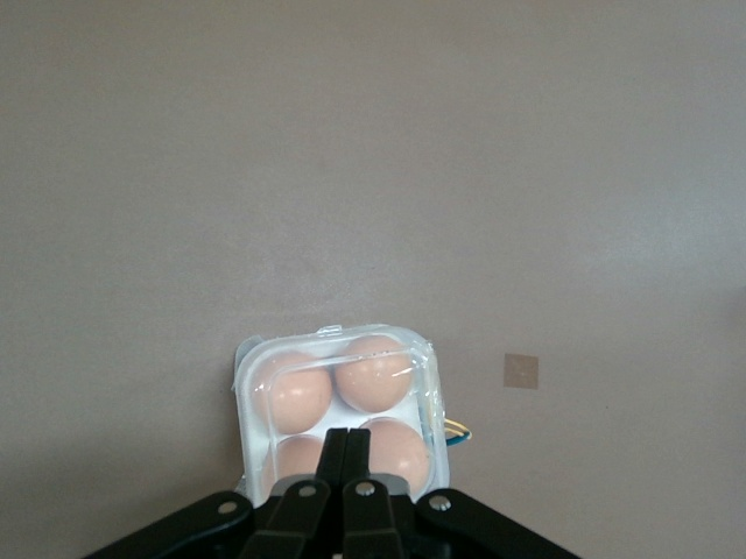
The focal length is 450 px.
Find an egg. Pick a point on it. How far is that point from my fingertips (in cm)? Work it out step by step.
Where the fingertips would meet: at (348, 455), depth ≈ 16.4 cm
Egg: at (374, 381), depth ≈ 22.3 cm
Ahead = object depth − fingertip depth = 22.3 − 16.4 = 5.9 cm
Right of the fingertips ≈ 0.9 cm
Down from the fingertips ≈ -1.4 cm
Straight-line distance = √(ahead² + right² + down²) = √(5.9² + 0.9² + (-1.4)²) = 6.1 cm
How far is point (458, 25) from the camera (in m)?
0.351
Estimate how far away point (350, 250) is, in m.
0.292
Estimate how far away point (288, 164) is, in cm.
28.6
